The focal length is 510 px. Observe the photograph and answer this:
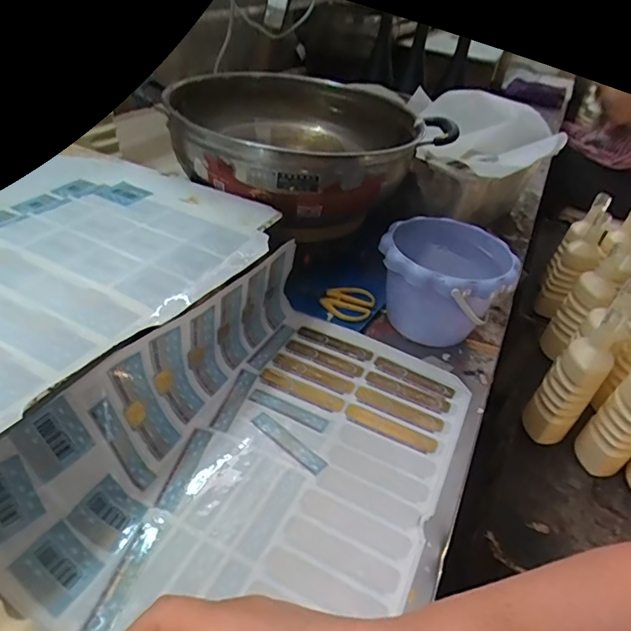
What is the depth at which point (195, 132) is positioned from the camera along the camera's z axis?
1.802 ft

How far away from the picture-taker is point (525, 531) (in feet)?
2.404

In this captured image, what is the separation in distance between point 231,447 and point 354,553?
0.141 metres

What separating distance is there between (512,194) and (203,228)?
61.7 centimetres

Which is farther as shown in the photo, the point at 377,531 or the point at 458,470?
the point at 458,470

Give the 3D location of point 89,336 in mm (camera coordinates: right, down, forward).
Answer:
(-163, 16, 368)

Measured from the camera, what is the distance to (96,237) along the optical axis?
0.474 meters

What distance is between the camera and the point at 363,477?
454mm

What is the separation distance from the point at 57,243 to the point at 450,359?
435 millimetres

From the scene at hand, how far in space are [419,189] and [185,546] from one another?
1.905 ft

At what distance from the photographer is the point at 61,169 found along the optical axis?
0.576 meters

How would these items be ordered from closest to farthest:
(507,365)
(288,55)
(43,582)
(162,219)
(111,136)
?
(43,582), (162,219), (111,136), (507,365), (288,55)

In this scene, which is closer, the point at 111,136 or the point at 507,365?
the point at 111,136

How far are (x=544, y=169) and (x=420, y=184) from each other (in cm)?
62.2

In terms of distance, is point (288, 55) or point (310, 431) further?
point (288, 55)

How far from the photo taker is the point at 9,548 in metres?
0.338

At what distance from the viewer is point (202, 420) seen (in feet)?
1.571

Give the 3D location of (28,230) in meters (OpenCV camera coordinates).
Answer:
(-0.269, -0.079, 0.476)

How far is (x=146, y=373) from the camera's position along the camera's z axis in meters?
0.437

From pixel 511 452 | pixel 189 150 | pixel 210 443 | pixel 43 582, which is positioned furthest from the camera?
pixel 511 452

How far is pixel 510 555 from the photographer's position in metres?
0.690

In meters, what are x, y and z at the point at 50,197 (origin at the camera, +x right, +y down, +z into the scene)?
(-0.277, -0.123, 0.530)
